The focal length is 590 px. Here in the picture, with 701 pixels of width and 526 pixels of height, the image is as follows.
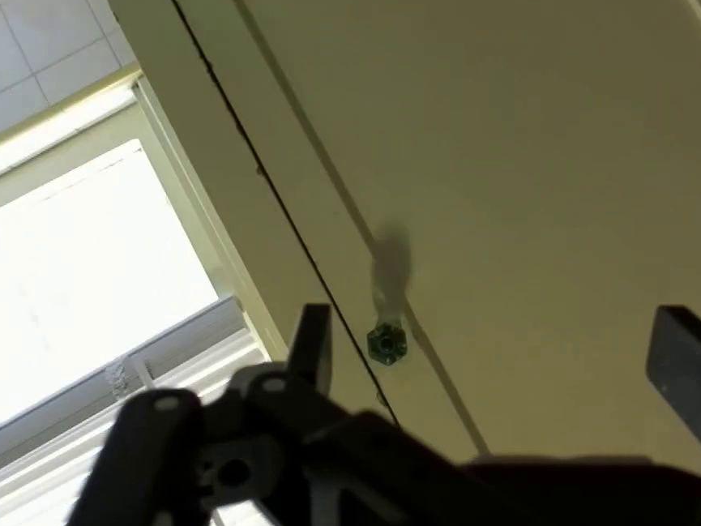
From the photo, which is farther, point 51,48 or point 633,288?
point 51,48

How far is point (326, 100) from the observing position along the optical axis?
1.553ft

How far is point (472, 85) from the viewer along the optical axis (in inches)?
18.56

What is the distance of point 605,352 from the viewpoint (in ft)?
1.445

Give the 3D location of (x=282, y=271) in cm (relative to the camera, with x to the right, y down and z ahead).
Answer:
(-5.1, 0.7, 44.8)

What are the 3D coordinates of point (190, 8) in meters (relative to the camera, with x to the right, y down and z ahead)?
(-0.128, -0.205, 0.482)

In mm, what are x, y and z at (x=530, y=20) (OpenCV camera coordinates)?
(147, -198, 479)

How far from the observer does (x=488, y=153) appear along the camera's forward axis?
46.2cm

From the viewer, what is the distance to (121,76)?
0.787 meters

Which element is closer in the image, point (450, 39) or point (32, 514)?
point (450, 39)

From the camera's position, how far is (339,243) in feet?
1.484

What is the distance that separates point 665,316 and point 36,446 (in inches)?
31.62

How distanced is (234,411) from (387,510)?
0.044 metres

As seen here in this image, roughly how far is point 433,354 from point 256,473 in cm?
33.5

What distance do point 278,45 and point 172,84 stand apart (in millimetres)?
90

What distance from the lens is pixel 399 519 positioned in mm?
79

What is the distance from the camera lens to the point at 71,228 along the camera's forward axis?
2.811 ft

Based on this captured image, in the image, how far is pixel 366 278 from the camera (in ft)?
1.474

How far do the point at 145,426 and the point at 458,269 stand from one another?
0.370m

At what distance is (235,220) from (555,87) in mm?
273
